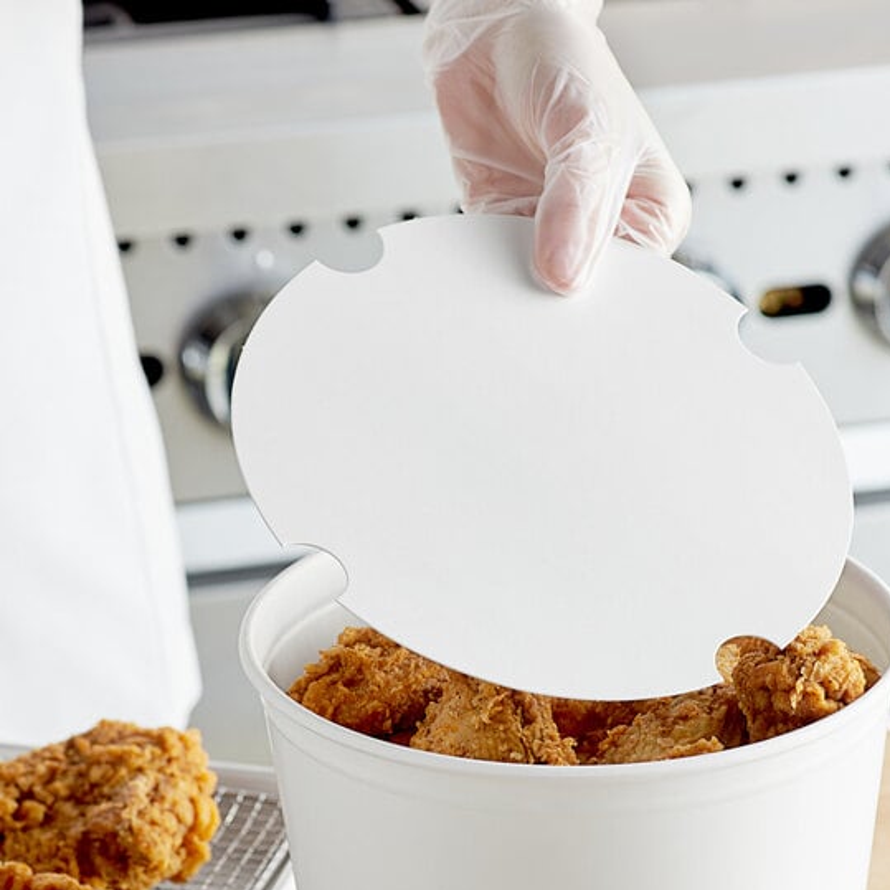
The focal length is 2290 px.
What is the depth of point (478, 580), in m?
0.711
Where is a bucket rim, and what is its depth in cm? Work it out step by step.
Position in the image: (516, 770)
Edges: (263, 700), (887, 705)
Apparent span = sqrt((887 - 263)**2 + (705 - 700)**2) = 624 px
Physical span ~ 19.2 cm
Distance = focal length * physical span / apparent span = 2290 * 19.2 / 624 = 70.5 cm
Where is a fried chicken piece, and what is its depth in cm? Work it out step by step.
Position in the image: (492, 725)
Edges: (426, 712), (573, 742)
Apparent span = sqrt((573 - 426)**2 + (742 - 712)**2) = 150 px
Physical span ~ 4.9 cm
Distance = focal length * physical span / apparent span = 2290 * 4.9 / 150 = 74.8 cm
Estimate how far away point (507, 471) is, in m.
0.730
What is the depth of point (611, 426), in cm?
74.5
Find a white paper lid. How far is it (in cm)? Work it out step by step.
Position in the image: (540, 459)
Edges: (243, 360), (842, 558)
Apparent span = sqrt((842 - 243)**2 + (558 - 360)**2) = 631 px
Physical span ~ 20.3 cm
Distance = focal length * physical span / apparent span = 2290 * 20.3 / 631 = 73.7 cm
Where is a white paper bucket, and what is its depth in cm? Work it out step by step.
Position in the image: (573, 837)
Edges: (286, 823), (866, 852)
Apparent span = sqrt((866 - 286)**2 + (852 - 823)**2) = 581 px
Physical span ~ 18.1 cm
Distance = focal length * physical span / apparent span = 2290 * 18.1 / 581 = 71.3 cm
